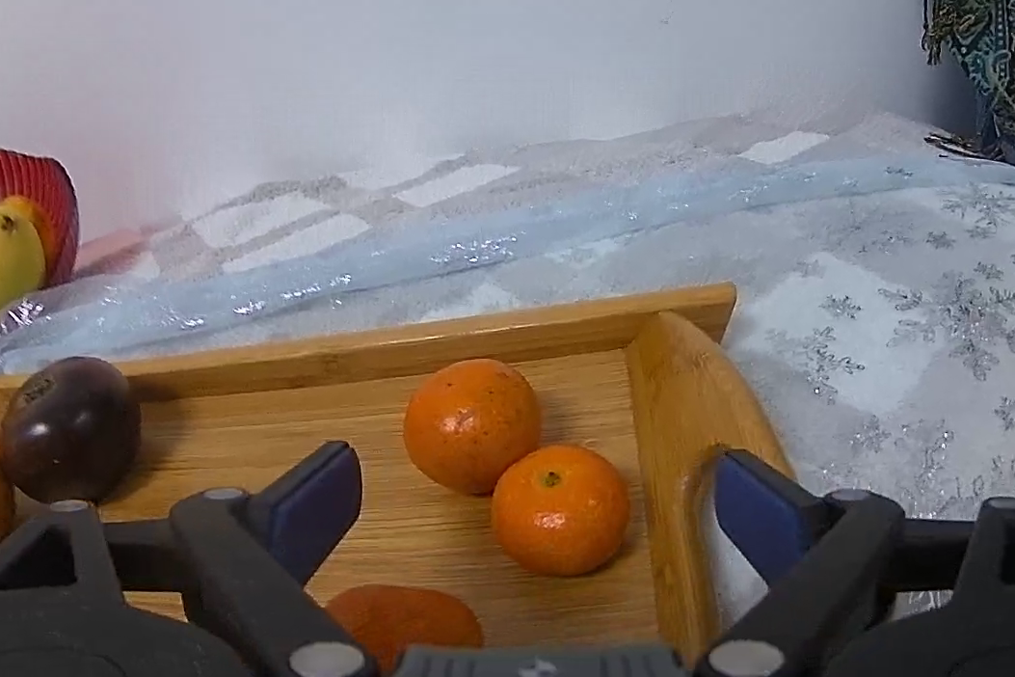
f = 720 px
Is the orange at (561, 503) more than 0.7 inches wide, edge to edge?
yes
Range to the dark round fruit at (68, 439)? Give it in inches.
about 8.7 inches
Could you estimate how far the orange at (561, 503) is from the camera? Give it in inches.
about 7.0 inches
